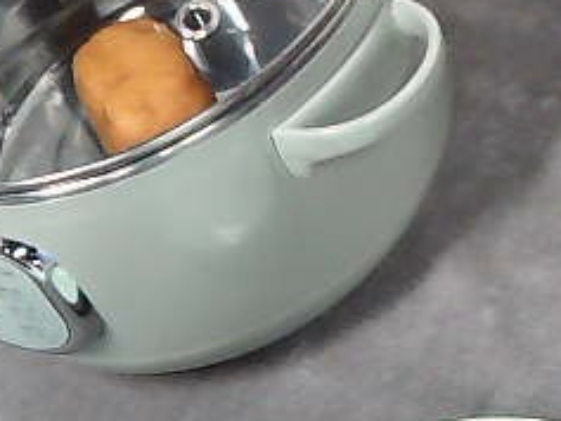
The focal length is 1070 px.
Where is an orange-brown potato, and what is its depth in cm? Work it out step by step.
Location: (140, 83)
Opposite edges: (83, 105), (184, 54)
Span in pixels = √((184 − 83)² + (105 − 54)²) = 113 px
True span ≈ 4.9 cm
Depth = focal length × true span ÷ span in pixels = 1070 × 4.9 ÷ 113 = 46.4 cm
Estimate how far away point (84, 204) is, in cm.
36.6
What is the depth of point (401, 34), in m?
0.38
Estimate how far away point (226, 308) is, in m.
0.41
